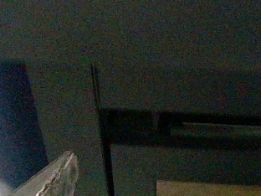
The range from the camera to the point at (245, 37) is 13.2 cm.
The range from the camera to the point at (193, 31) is 13.5 cm.
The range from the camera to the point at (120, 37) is 14.2 cm.
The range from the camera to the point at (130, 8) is 13.5 cm.
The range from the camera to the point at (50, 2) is 14.1 cm.
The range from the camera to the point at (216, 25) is 13.2 cm.
